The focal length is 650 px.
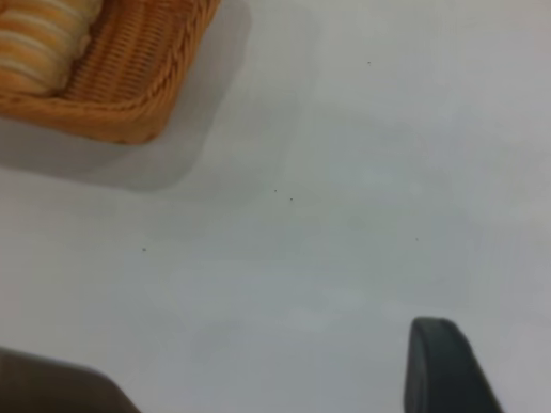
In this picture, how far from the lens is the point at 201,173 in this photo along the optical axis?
0.483 m

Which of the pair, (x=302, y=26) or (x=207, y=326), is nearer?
(x=207, y=326)

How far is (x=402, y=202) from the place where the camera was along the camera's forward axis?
0.474 meters

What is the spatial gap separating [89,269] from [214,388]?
121 mm

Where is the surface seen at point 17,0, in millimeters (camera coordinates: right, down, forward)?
(-185, -148, 464)

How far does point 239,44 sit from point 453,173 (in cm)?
20.1

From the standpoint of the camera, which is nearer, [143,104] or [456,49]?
[143,104]

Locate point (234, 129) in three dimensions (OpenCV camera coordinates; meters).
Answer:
(-0.032, -0.059, 0.499)

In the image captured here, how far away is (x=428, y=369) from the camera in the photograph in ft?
0.347

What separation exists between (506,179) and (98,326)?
30.7 centimetres

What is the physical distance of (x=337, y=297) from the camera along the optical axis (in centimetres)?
44.2

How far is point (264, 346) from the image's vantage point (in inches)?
16.82

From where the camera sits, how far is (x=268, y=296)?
1.451 ft

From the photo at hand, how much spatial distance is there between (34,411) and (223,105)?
1016mm

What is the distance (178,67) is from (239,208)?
0.109 meters

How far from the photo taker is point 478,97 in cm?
51.4

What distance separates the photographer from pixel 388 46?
1.757 feet

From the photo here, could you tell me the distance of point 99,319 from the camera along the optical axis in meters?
0.434

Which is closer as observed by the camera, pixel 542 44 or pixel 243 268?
pixel 243 268

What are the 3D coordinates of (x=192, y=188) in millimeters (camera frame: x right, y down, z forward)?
(-61, -13, 477)

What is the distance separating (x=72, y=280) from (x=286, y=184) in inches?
6.56
